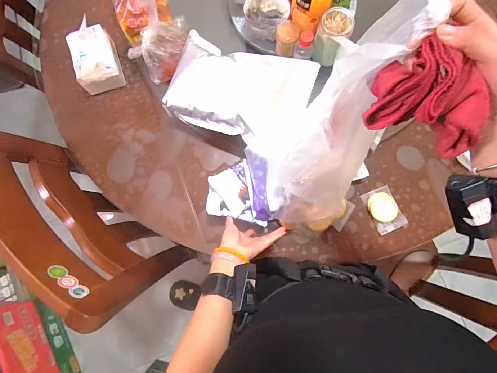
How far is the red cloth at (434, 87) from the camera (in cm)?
27.3
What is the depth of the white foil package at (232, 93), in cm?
60.5
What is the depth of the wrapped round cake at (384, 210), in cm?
63.6
